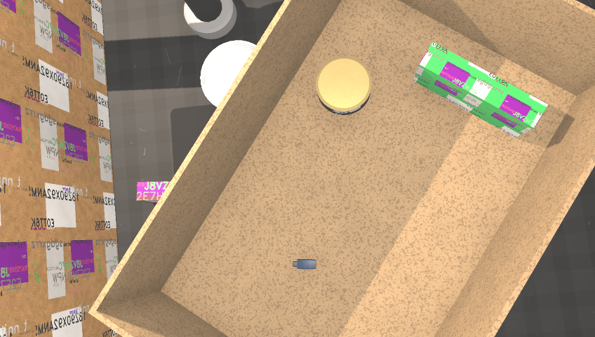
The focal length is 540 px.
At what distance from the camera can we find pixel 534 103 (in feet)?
2.412

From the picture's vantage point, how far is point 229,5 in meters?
0.858

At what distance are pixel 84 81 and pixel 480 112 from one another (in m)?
0.836

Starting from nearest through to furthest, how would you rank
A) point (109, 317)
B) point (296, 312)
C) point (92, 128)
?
point (109, 317), point (296, 312), point (92, 128)

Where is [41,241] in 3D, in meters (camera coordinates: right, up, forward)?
(-0.446, -0.127, 0.948)

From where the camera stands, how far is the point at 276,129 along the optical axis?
860mm

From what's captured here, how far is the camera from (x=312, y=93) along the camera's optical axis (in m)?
0.861

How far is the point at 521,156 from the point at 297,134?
0.341 metres

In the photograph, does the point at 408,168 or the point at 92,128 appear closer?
the point at 408,168

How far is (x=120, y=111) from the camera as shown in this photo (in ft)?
2.926

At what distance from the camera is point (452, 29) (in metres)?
0.850

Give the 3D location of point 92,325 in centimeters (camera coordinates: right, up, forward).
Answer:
(-41.1, -31.5, 109.1)

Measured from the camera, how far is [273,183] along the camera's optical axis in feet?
2.788

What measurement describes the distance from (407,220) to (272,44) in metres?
0.337

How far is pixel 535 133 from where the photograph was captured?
2.688ft

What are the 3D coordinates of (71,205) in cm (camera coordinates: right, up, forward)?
(-44.3, -7.2, 106.3)

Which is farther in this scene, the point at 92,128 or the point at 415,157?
the point at 92,128

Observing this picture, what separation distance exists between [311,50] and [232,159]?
0.219m

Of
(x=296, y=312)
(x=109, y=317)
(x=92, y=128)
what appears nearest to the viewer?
(x=109, y=317)

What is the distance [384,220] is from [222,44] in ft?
1.225

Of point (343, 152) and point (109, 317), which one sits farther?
point (343, 152)

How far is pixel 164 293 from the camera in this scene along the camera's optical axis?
2.778 feet

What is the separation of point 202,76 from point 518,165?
1.648 feet
